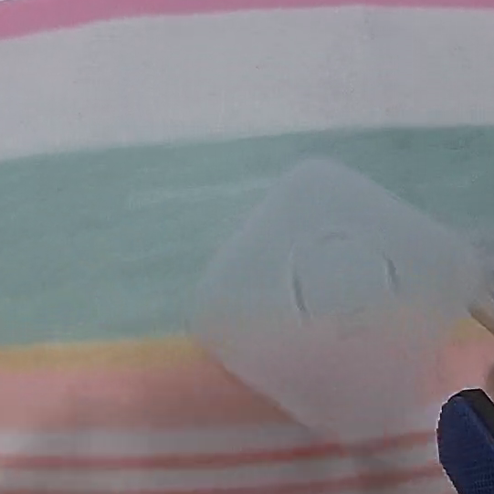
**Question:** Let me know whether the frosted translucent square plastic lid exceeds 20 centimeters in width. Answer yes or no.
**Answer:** No.

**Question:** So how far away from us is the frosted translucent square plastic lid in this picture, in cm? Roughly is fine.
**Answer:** About 16 centimeters.

